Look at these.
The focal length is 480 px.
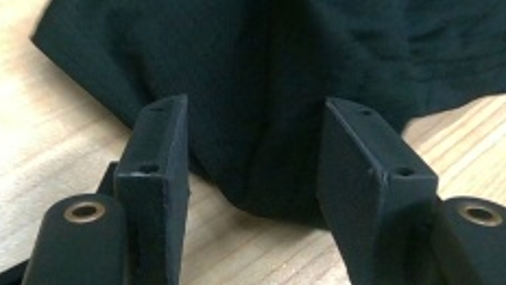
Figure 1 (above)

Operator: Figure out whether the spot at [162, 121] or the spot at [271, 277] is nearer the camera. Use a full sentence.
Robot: Of the spot at [271, 277] and the spot at [162, 121], the one in front from the camera's view is the spot at [162, 121].
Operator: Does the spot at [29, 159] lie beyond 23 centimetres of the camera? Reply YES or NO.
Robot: NO
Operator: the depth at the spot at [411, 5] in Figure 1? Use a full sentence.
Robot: The spot at [411, 5] in Figure 1 is at a depth of 19.4 centimetres.
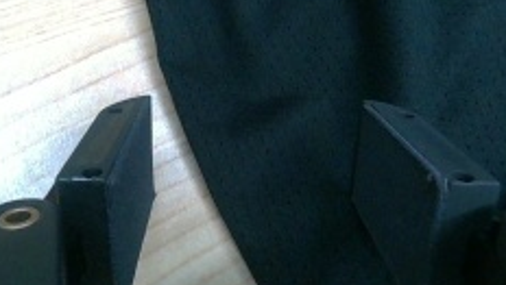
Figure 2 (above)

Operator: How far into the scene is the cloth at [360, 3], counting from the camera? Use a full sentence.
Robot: The image puts the cloth at [360, 3] at a depth of 13.7 centimetres.
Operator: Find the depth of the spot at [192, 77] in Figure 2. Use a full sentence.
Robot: The camera is separated from the spot at [192, 77] in Figure 2 by 12.1 centimetres.
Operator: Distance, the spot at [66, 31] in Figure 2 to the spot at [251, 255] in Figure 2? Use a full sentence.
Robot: The distance separating the spot at [66, 31] in Figure 2 and the spot at [251, 255] in Figure 2 is roughly 7.3 centimetres.
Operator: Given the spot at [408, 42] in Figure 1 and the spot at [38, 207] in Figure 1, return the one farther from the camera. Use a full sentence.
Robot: Of the spot at [408, 42] in Figure 1 and the spot at [38, 207] in Figure 1, the one sitting further away is the spot at [408, 42] in Figure 1.
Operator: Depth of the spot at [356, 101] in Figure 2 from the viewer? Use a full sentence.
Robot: From where the picture was taken, the spot at [356, 101] in Figure 2 is about 11.4 centimetres away.
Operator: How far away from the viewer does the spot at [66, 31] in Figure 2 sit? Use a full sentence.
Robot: The distance between the camera and the spot at [66, 31] in Figure 2 comes out to 11.8 centimetres.
